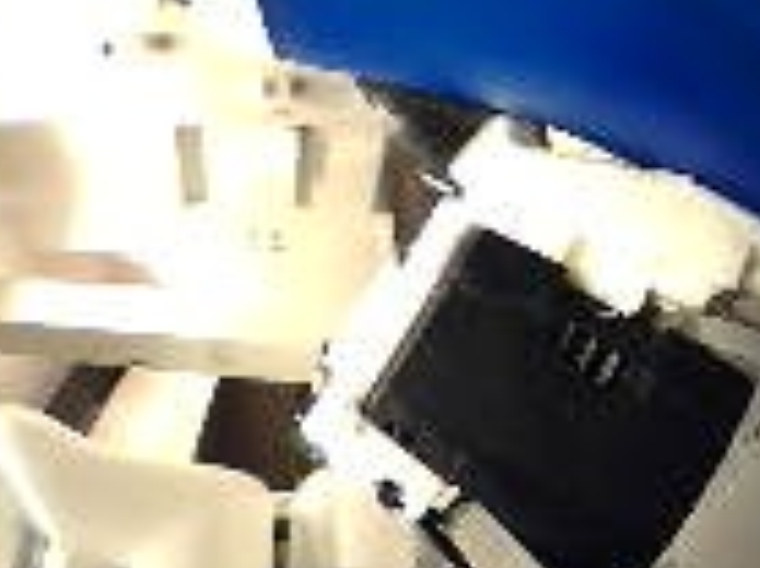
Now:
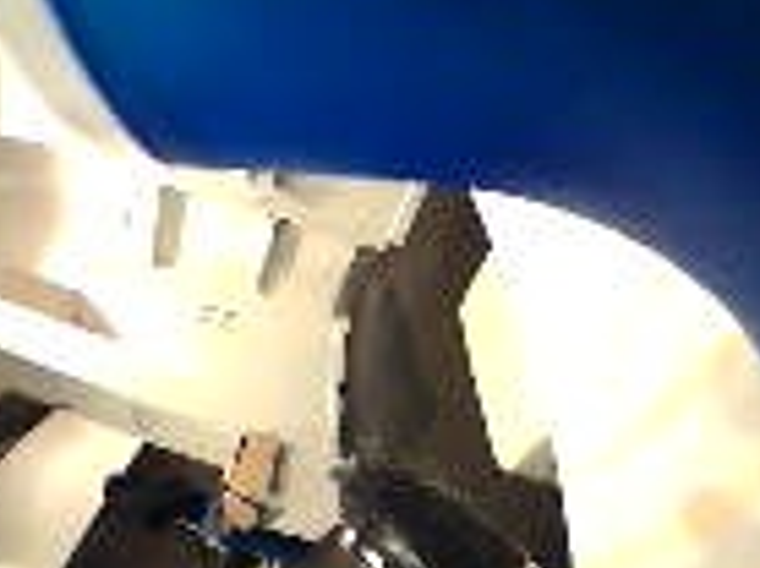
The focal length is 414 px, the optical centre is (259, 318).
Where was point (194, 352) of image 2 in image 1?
[249, 279]
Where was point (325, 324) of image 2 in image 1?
[371, 221]
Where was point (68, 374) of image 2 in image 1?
[133, 332]
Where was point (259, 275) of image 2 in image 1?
[294, 188]
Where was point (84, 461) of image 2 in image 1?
[169, 410]
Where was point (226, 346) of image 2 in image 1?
[279, 265]
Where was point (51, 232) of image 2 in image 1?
[72, 203]
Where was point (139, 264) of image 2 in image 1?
[170, 209]
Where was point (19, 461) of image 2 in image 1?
[113, 424]
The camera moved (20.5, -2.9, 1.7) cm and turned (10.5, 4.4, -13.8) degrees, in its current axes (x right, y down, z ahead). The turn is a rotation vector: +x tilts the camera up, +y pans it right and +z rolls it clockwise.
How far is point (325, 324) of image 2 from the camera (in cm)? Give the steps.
In image 1: (371, 221)
Lens distortion: small
Corrected for the turn = (371, 221) rotated by (-10.5, -4.4, 13.8) degrees = (346, 323)
Disparity in x = 346 - 325 = 21 px
Pixels from centre = 346 - 259 = 87 px
Depth = (focal length * move right - pixels from centre * move ahead) / disparity = (414 * 20.5 - 87 * 1.7) / 21 = (8487 - 147.9) / 21 = 8339.1 / 21 = 397.1 cm
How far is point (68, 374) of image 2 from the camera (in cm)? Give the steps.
In image 1: (133, 332)
Lens distortion: too large to triangulate
Depth by eye ≈ 306.3 cm
